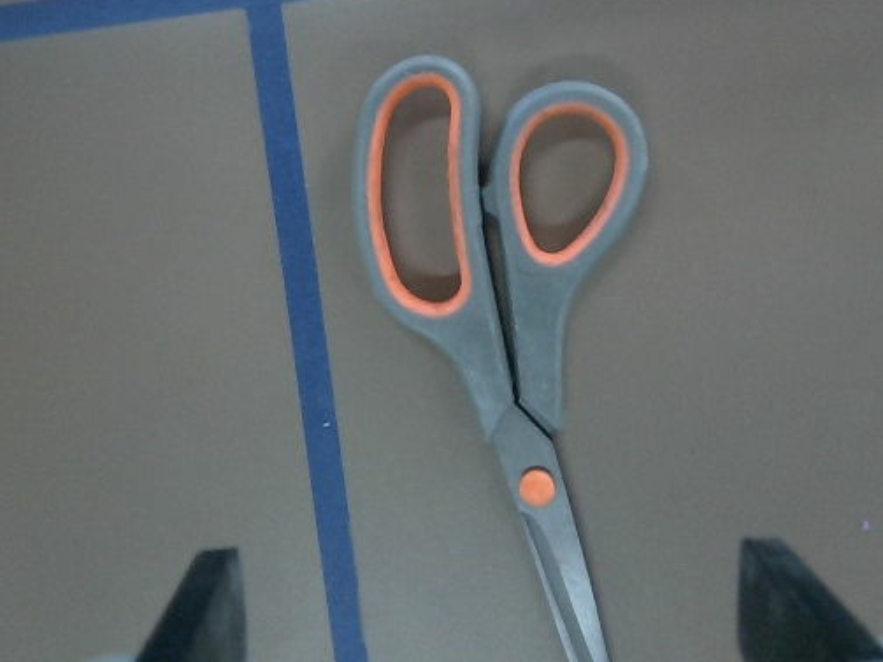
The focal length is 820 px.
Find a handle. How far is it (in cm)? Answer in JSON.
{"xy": [462, 322], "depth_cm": 22.1}
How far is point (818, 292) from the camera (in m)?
0.222
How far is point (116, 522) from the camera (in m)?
0.243
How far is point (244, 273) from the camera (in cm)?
23.2
